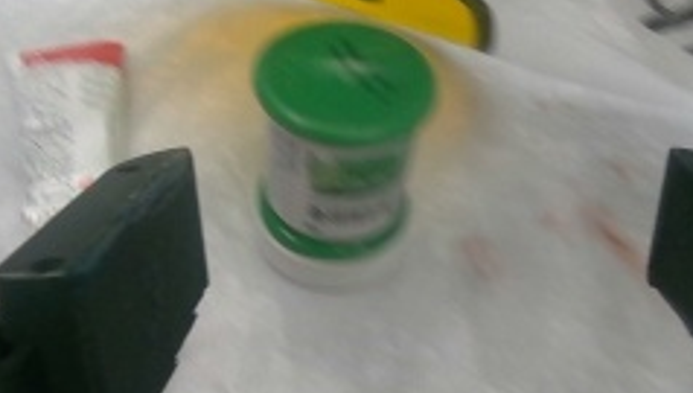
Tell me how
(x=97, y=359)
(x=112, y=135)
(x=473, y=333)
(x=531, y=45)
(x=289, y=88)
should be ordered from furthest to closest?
(x=531, y=45)
(x=112, y=135)
(x=473, y=333)
(x=289, y=88)
(x=97, y=359)

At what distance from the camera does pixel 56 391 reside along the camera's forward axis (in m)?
0.075

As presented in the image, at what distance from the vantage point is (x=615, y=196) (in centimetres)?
19.5

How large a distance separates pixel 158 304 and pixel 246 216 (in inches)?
3.22

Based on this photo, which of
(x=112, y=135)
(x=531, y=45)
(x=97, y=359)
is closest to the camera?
(x=97, y=359)

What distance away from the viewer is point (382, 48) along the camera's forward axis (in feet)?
0.465

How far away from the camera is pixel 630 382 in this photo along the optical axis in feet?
0.500

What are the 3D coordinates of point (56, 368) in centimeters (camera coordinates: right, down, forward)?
(-3.3, 2.0, 7.4)

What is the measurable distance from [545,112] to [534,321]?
8.6 cm

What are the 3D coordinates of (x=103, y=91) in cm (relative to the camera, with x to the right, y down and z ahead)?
(-7.0, -3.0, 19.2)

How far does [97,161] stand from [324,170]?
72mm

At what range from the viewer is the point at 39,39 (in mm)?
208

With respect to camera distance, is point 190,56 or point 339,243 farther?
point 190,56

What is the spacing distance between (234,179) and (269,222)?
29 mm

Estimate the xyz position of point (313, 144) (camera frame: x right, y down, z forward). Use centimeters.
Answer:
(-0.6, -1.0, 12.9)

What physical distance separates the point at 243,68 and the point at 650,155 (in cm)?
14.0

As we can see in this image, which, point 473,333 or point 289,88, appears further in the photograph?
point 473,333

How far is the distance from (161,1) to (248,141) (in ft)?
0.240

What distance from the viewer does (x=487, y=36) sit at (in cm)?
20.4

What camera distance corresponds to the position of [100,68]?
0.652 feet

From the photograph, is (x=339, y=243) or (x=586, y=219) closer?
(x=339, y=243)

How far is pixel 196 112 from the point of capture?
0.641 ft

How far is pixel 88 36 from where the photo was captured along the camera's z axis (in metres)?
0.212
